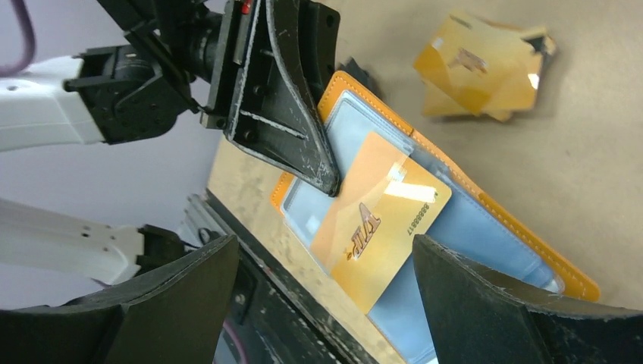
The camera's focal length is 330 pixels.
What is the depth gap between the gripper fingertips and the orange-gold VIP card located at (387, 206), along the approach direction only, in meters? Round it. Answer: approximately 0.02 m
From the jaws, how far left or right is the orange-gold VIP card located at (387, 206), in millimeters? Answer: 31 mm to the right
